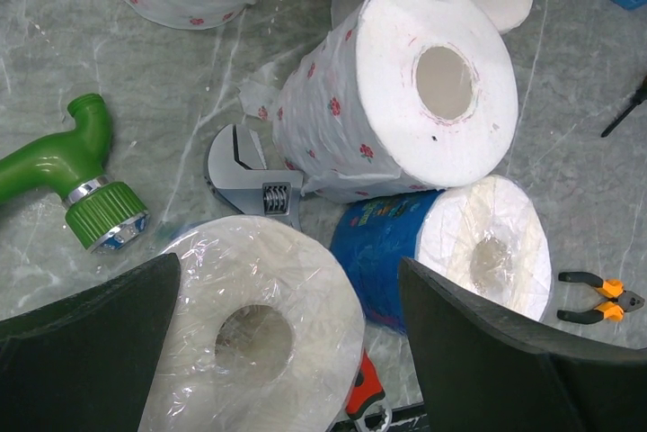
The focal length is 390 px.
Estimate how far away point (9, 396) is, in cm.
6.2
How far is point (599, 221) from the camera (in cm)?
44.6
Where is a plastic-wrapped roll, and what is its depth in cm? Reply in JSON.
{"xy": [397, 116], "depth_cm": 18.8}
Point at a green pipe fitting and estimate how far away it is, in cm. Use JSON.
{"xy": [58, 161], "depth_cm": 20.3}
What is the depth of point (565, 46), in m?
0.435
